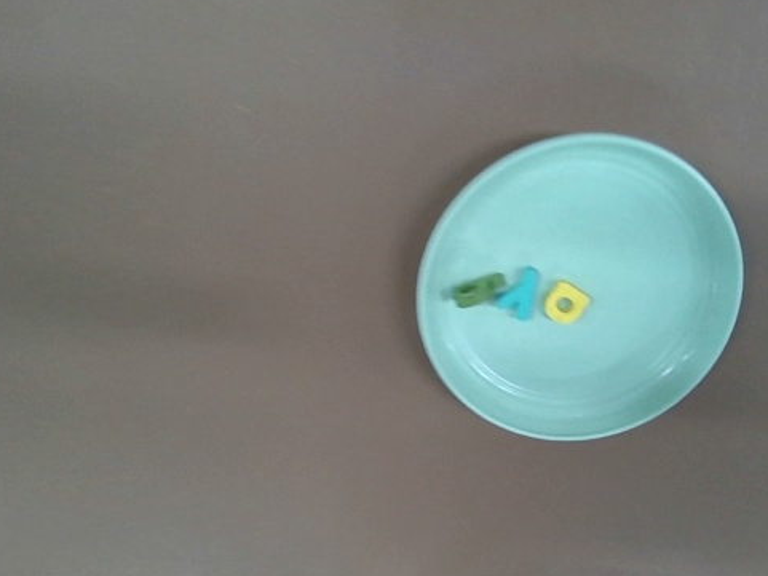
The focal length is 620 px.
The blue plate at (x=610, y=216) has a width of 19.9 cm.
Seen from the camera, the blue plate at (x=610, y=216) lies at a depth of 37.8 cm.
